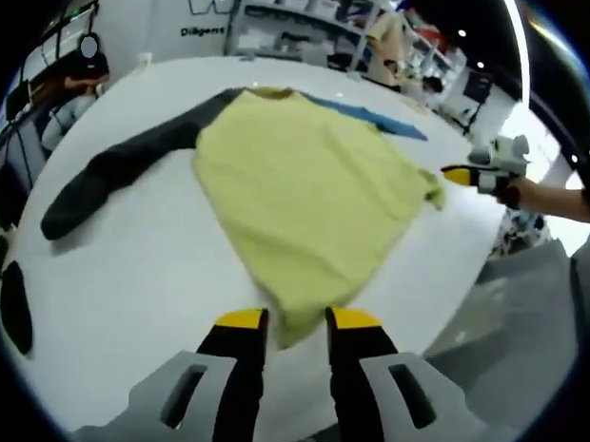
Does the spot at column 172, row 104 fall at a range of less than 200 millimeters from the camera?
no
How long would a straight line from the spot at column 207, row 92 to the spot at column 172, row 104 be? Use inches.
around 3.4 inches
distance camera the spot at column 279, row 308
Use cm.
around 13.3 centimeters
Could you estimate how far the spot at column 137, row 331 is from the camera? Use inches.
around 3.6 inches
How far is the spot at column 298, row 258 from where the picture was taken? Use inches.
around 6.2 inches
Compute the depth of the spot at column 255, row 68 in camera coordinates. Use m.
around 0.552 meters
